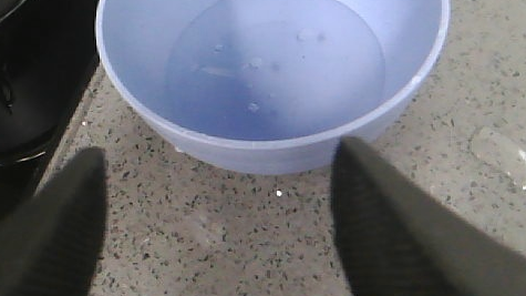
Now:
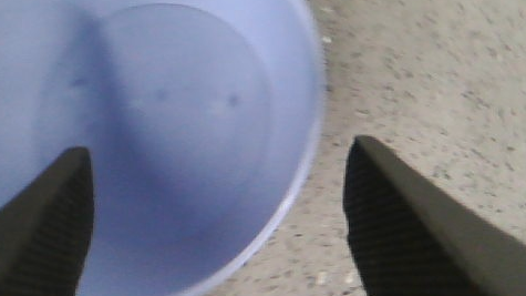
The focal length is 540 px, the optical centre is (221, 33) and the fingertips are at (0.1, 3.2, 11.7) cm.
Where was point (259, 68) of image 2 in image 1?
[375, 43]
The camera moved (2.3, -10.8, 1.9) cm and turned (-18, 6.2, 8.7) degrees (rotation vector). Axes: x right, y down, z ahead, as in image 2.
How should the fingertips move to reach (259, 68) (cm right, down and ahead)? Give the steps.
Same point in image 1: (375, 43)
Lens distortion: small
Without the rotation = (375, 43) rotated by (18, -6.2, -8.7) degrees = (306, -149)
Disparity in y = -149 - 68 = -217 px
Pixels from centre = -149 - 33 = -182 px
Depth = (focal length * move down - pixels from centre * move ahead) / disparity = (540 * (-10.8) - (-182) * 1.9) / (-217) = (-5832 - (-345.8)) / (-217) = -5486.2 / (-217) = 25.3 cm
Right of the camera = (x - centre x) * depth / focal length = (259 - 221) * 25.3 / 540 = 1.8 cm
Down from the camera = (y - centre y) * depth / focal length = (68 - 33) * 25.3 / 540 = 1.6 cm
Offset = (right, down, depth) - fingertips = (1.8, 1.6, 25.3) - (0.1, 3.2, 11.7) = (1.7, -1.6, 13.6) cm
Between the fingers? no
